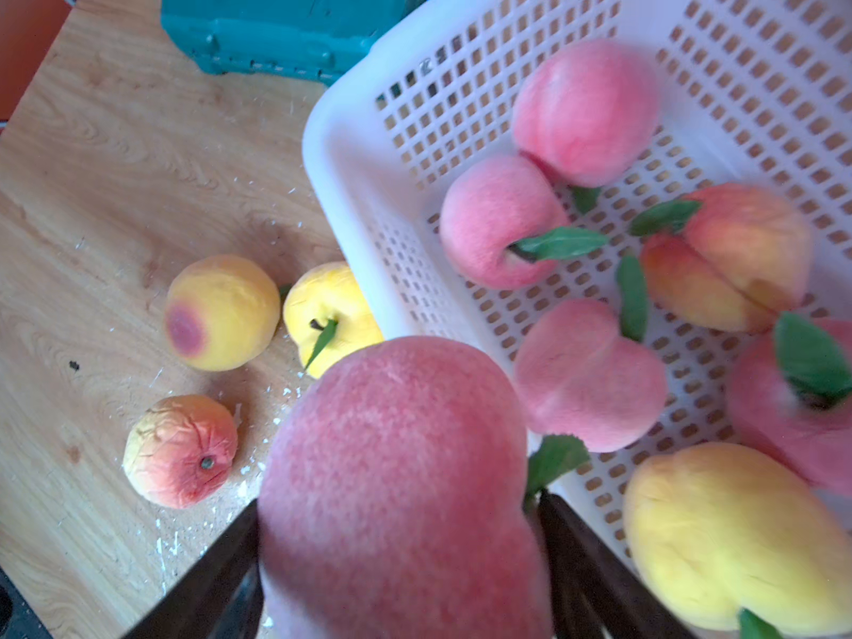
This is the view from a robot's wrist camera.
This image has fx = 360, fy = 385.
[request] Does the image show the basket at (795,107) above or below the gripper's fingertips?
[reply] In the image, the basket at (795,107) is above the gripper's fingertips.
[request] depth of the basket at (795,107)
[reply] 19.4 centimeters from the camera.
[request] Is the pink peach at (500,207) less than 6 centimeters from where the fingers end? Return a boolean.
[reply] false
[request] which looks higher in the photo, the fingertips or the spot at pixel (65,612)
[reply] The fingertips are higher in the photo.
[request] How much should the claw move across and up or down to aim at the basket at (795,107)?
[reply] That's 21.0 centimeters to the right and 9.4 centimeters up.
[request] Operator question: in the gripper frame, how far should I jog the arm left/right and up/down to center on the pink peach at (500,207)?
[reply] Aligning the claw with the pink peach at (500,207) in gripper coordinates takes 4.8 centimeters to the right and 4.9 centimeters up.
